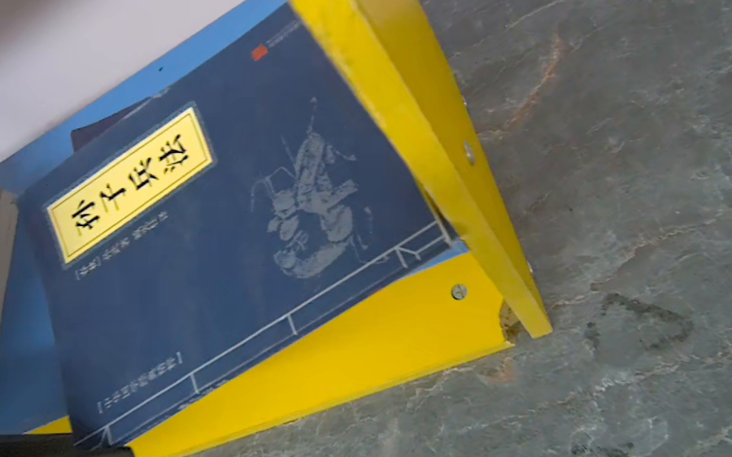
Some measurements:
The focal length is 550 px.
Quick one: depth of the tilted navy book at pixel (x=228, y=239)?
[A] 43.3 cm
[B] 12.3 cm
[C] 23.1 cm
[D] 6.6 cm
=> [C] 23.1 cm
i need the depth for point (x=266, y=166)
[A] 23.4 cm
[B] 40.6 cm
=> [A] 23.4 cm
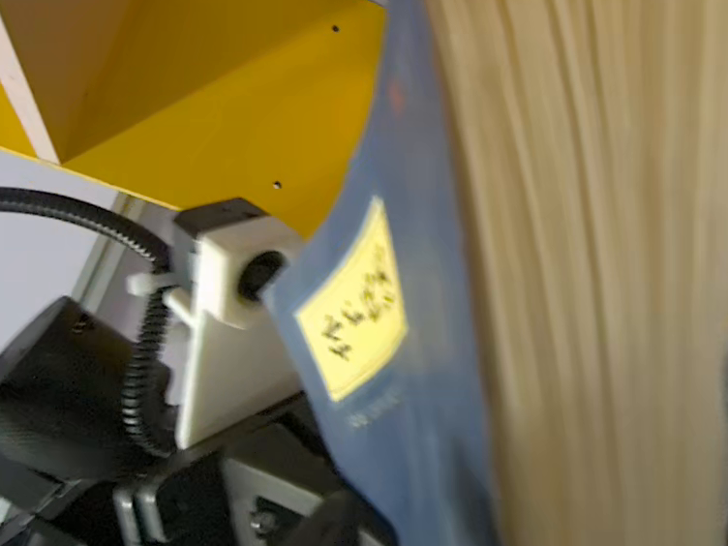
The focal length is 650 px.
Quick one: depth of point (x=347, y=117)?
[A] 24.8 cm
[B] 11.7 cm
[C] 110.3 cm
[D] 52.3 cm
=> [D] 52.3 cm
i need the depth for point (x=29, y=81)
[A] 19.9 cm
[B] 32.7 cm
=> [B] 32.7 cm
